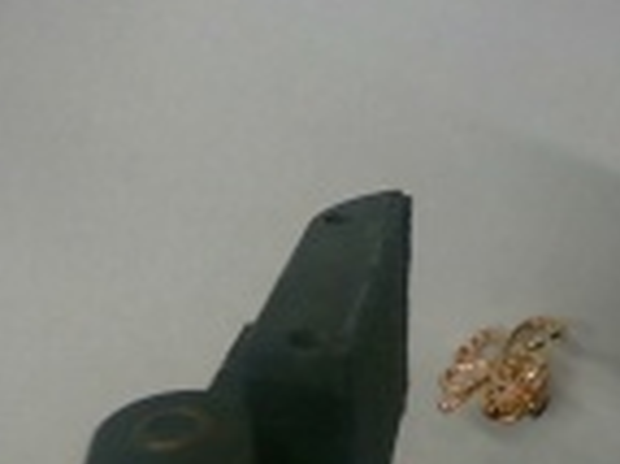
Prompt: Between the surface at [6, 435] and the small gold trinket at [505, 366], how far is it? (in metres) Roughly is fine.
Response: 0.10 metres.

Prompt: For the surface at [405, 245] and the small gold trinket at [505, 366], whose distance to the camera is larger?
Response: The small gold trinket at [505, 366].

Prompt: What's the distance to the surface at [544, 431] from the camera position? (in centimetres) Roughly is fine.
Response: 13 centimetres.

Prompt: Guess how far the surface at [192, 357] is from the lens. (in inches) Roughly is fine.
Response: 7 inches.

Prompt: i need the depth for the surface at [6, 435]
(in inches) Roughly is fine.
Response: 7 inches.

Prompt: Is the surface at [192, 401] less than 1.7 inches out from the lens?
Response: No.

